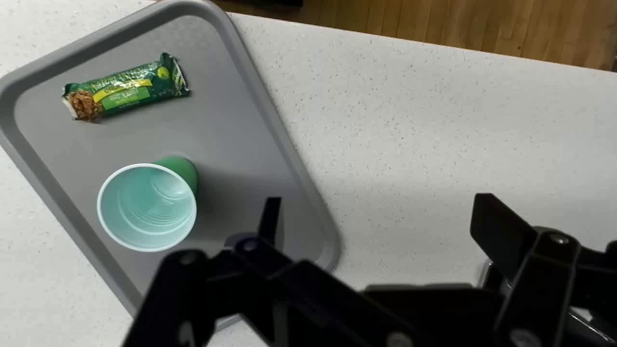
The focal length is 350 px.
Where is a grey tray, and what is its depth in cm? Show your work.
Location: (217, 126)
Endpoints: (63, 226), (278, 116)
Apparent span = sqrt((278 - 63)^2 + (226 - 116)^2) = 242 px
Real span: about 29.7 cm
Depth = focal length * real span / apparent span = 350 * 29.7 / 242 = 43.0 cm
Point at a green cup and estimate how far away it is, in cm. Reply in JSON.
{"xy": [146, 203], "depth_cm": 40.5}
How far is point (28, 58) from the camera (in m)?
0.409
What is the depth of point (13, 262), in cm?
45.5
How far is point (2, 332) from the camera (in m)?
0.476
